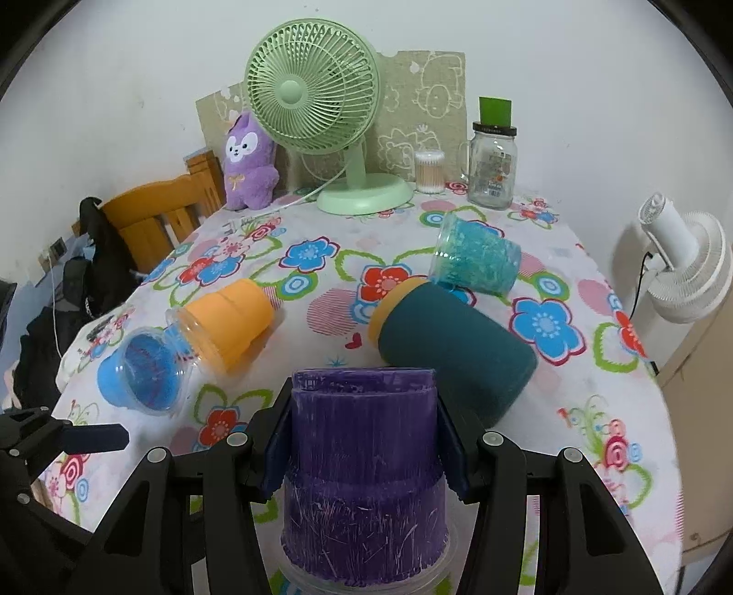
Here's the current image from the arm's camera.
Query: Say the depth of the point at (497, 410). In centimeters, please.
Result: 14.0
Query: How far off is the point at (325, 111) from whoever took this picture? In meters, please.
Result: 0.289
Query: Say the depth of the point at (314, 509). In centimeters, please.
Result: 7.2
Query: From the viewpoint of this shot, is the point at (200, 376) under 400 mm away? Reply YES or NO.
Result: YES
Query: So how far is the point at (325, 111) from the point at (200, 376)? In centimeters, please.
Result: 33.8
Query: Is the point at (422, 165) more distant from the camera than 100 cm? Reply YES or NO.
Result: NO
